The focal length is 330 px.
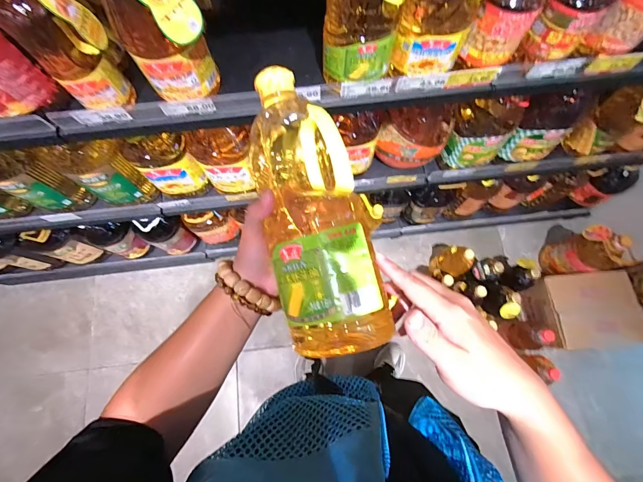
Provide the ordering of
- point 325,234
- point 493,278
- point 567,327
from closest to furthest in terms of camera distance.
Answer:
point 325,234 < point 493,278 < point 567,327

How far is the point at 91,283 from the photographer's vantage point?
1.519 meters

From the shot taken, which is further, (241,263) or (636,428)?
(636,428)

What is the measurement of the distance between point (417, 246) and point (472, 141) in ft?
2.424

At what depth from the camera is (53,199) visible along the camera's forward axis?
2.973 feet

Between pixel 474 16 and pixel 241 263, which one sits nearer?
pixel 241 263

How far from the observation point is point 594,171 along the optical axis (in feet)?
3.632

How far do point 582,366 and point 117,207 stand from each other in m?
1.816

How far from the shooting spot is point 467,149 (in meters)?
0.883

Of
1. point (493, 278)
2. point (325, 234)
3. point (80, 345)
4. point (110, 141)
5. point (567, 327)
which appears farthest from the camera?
point (80, 345)

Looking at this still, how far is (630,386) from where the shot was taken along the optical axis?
4.256ft

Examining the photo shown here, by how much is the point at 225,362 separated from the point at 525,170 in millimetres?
1073

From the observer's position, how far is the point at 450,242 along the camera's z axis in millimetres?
1476

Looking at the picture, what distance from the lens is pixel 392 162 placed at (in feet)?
3.273

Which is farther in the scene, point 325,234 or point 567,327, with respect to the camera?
point 567,327

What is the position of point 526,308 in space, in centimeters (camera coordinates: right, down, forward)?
(83.6, 27.4, 133.8)

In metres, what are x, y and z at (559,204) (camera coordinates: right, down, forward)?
(0.990, -0.151, 1.368)

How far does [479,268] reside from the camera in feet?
4.052

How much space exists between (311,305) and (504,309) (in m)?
1.136

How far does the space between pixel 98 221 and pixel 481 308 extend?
4.544ft

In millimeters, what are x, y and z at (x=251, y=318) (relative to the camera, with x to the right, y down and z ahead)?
(-80, 88, 374)

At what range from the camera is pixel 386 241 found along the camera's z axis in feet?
4.876

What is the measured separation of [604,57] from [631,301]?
109.1 centimetres
